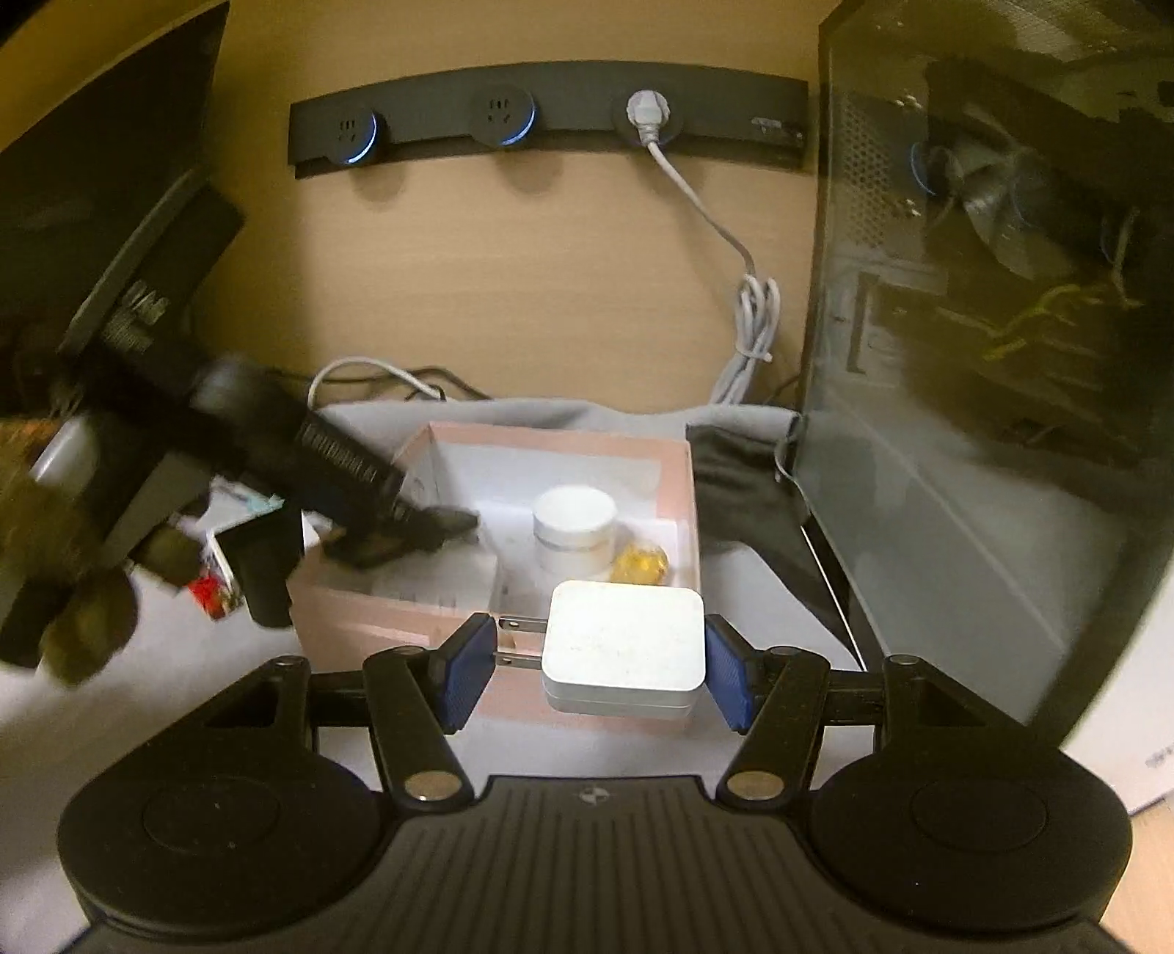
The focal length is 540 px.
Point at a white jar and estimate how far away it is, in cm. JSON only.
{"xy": [572, 514], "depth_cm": 34.6}
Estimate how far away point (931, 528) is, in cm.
22.1
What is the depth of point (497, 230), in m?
0.46
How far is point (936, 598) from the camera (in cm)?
20.7
